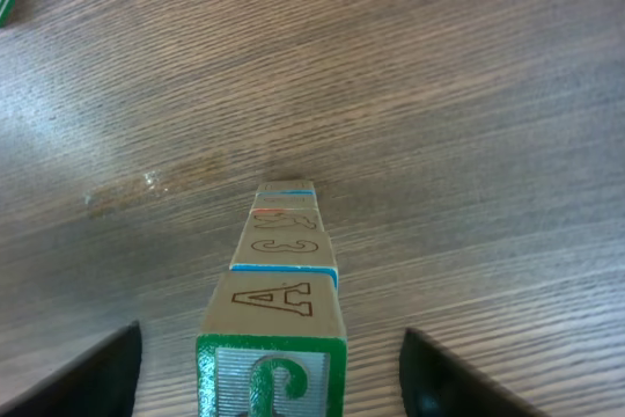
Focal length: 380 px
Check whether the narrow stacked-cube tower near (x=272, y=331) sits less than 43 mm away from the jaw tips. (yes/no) Yes.
